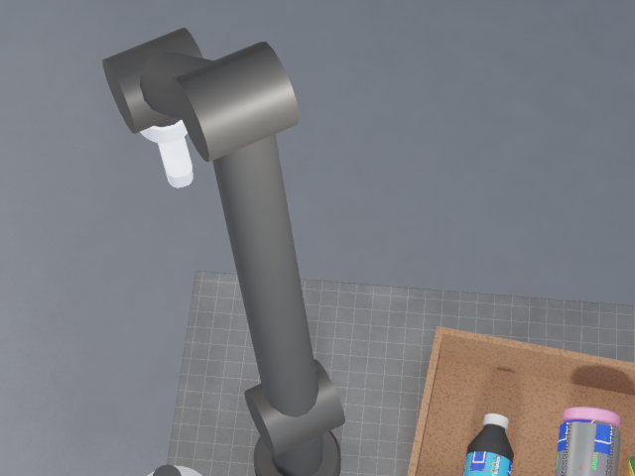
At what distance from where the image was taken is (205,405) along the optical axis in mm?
1983

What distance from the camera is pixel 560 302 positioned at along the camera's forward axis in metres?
2.048

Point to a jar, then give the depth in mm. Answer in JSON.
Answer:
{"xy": [588, 442], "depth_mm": 1856}

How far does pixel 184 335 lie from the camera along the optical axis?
271.5 cm

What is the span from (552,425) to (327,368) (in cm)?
28.7

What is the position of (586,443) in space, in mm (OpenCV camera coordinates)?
(314, 240, 1856)

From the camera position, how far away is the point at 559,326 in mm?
2031

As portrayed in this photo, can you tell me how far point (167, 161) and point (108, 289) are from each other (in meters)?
1.074

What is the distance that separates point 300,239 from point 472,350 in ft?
2.874

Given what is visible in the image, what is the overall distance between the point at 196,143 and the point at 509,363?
2.315ft

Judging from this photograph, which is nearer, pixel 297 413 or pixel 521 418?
pixel 297 413

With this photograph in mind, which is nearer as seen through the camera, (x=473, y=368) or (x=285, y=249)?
(x=285, y=249)

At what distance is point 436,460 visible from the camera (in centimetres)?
194.1

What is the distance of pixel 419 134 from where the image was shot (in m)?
2.909

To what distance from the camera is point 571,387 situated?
6.519 ft

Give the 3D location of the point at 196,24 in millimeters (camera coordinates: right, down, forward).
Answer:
(-229, -407, 3034)

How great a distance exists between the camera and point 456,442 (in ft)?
6.405

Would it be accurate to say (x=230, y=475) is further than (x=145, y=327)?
No
